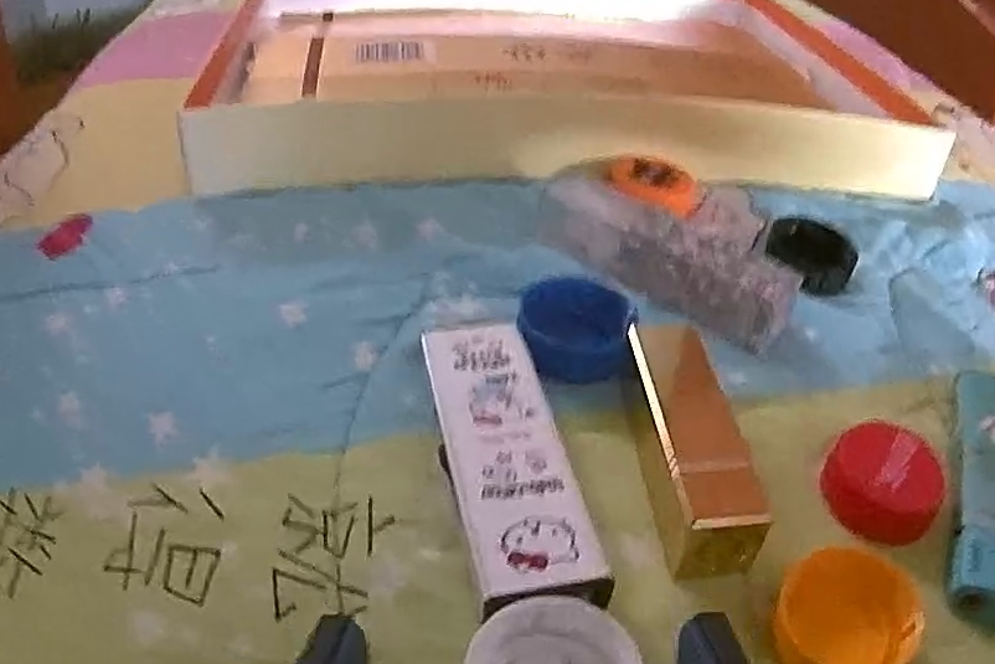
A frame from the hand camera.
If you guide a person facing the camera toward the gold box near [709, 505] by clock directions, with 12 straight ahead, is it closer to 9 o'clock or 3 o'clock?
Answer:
9 o'clock
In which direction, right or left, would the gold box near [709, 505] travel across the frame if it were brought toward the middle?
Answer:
left
